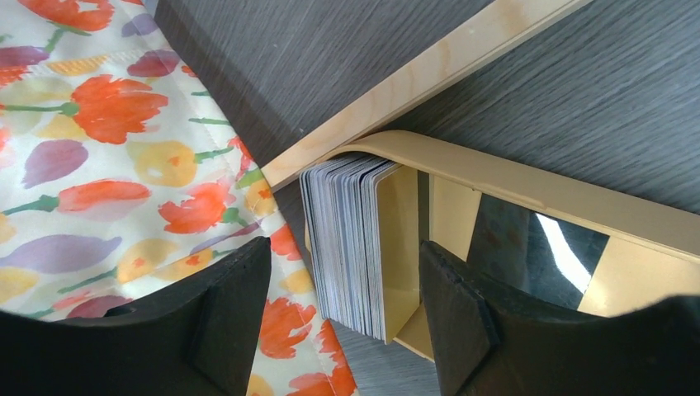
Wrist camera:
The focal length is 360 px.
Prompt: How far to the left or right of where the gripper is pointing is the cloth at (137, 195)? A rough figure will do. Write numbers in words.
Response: Left eleven centimetres

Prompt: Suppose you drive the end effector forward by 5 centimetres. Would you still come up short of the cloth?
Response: No

